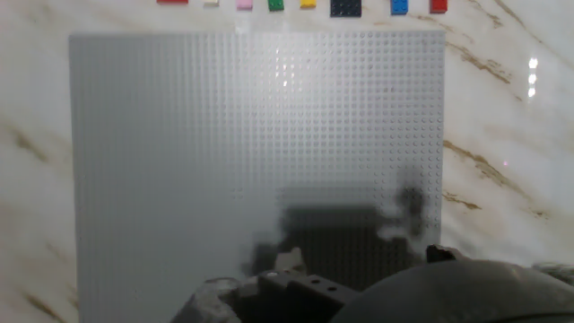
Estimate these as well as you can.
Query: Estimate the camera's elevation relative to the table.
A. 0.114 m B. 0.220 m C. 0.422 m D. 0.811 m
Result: C
